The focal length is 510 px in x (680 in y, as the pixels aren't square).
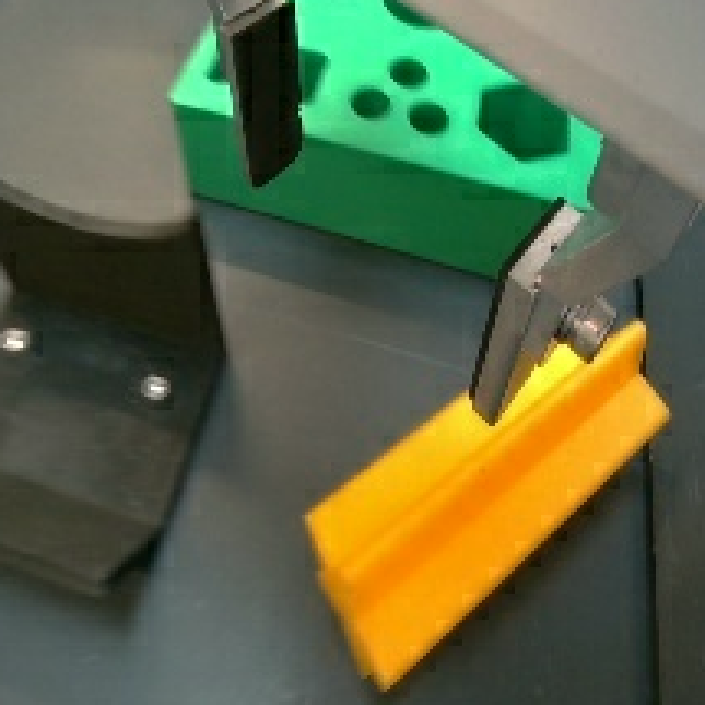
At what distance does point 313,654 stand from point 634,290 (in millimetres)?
229

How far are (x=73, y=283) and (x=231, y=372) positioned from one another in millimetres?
82

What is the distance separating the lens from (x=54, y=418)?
0.768ft

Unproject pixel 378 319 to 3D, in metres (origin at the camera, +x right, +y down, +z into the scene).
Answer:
(0.014, -0.013, 0.275)

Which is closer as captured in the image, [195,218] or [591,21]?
[591,21]

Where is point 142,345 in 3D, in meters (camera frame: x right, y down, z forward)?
(-0.104, -0.002, 0.253)

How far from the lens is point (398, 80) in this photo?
30.1cm

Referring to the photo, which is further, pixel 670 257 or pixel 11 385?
pixel 670 257

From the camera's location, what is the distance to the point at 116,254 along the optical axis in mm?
223

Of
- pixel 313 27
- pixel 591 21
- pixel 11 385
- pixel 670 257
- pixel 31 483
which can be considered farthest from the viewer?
pixel 313 27

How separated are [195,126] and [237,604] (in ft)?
0.61

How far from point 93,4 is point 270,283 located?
0.26m

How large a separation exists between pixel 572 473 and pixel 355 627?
96 millimetres

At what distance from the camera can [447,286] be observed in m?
0.29

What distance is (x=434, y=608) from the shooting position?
17.8 cm

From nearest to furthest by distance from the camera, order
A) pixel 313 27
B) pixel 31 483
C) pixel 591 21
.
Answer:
1. pixel 591 21
2. pixel 31 483
3. pixel 313 27

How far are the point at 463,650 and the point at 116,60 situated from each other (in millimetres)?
368

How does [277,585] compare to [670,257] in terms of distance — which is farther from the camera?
[670,257]

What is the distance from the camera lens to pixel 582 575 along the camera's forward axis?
21.9 cm

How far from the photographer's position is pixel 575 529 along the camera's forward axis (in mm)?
228

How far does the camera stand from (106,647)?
0.20 metres

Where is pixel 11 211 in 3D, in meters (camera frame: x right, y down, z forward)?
(-0.151, -0.047, 0.224)

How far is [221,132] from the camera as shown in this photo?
0.28 metres
